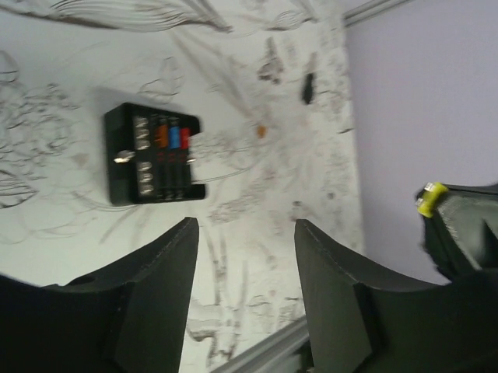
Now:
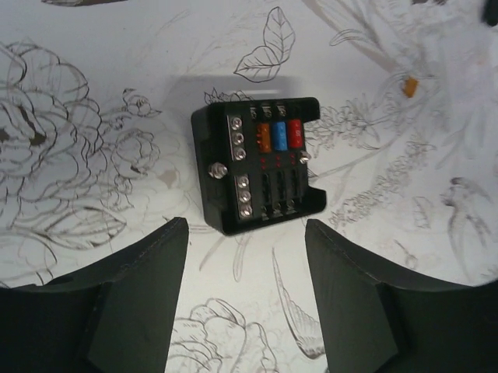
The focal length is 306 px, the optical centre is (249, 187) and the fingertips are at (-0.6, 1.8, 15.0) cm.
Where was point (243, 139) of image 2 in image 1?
[149, 133]
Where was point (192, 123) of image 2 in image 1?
[105, 120]
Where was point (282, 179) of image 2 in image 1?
[175, 171]
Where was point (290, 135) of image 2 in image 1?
[182, 138]
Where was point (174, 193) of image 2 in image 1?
[84, 173]
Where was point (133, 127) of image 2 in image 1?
[54, 113]
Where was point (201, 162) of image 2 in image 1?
[111, 149]
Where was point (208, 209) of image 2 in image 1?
[113, 187]
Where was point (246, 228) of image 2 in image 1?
[146, 201]
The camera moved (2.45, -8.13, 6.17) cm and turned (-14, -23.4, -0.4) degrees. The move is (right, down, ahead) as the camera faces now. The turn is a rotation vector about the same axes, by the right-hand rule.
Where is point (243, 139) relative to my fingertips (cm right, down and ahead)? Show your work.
In image 1: (149, 133)
Lens distortion: small
With the camera's turn undone = (149, 133) rotated by (14, 23.4, 0.4) degrees = (276, 54)
Parallax in y = 54 − 139 = -85 px
Pixels from centre = 54 − 187 = -133 px
Depth = (focal length × move down − pixels from centre × move ahead) ÷ parallax = (306 × (-8.13) − (-133) × 6.17) ÷ (-85) = (-2487.78 − (-820.61)) ÷ (-85) = -1667.17 ÷ (-85) = 19.6 cm
Right of the camera = (x − centre x) × depth ÷ focal length = (243 − 249) × 19.6 ÷ 306 = -0.4 cm
Down from the camera = (y − centre y) × depth ÷ focal length = (139 − 187) × 19.6 ÷ 306 = -3.1 cm
Offset = (right, down, depth) − fingertips = (-0.4, -3.1, 19.6) − (-0.6, 1.8, 15.0) = (0.2, -4.9, 4.6) cm
Is that point where the fingertips would close? no
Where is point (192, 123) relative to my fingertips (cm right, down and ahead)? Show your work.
In image 1: (105, 120)
Lens distortion: small
With the camera's turn undone = (105, 120) rotated by (14, 23.4, 0.4) degrees = (235, 45)
Parallax in y = 45 − 123 = -78 px
Pixels from centre = 45 − 187 = -142 px
Depth = (focal length × move down − pixels from centre × move ahead) ÷ parallax = (306 × (-8.13) − (-142) × 6.17) ÷ (-78) = (-2487.78 − (-876.14)) ÷ (-78) = -1611.64 ÷ (-78) = 20.7 cm
Right of the camera = (x − centre x) × depth ÷ focal length = (192 − 249) × 20.7 ÷ 306 = -3.9 cm
Down from the camera = (y − centre y) × depth ÷ focal length = (123 − 187) × 20.7 ÷ 306 = -4.3 cm
Offset = (right, down, depth) − fingertips = (-3.9, -4.3, 20.7) − (-0.6, 1.8, 15.0) = (-3.3, -6.1, 5.7) cm
Is that point where the fingertips would close? no
